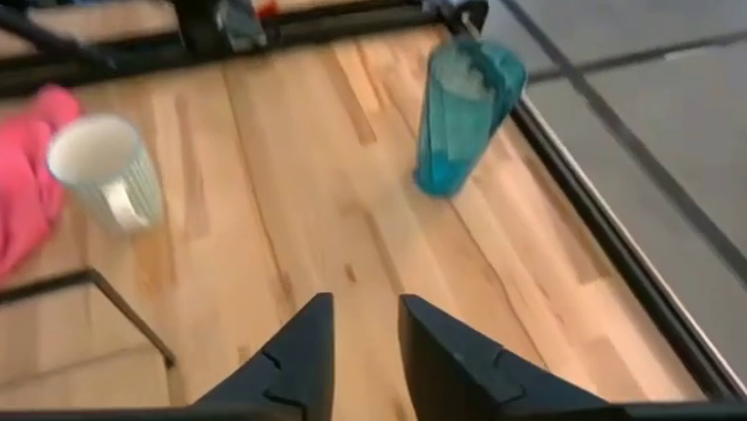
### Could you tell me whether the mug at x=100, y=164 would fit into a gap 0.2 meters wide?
yep

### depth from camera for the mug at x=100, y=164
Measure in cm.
Its depth is about 42.1 centimeters.

